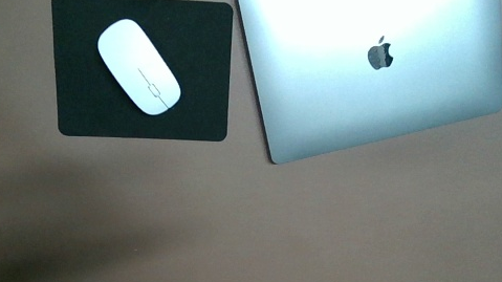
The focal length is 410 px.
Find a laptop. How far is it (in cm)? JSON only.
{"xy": [373, 48], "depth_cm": 48.0}
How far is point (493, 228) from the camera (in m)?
0.565
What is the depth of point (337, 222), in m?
0.549
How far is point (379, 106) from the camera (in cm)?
50.0
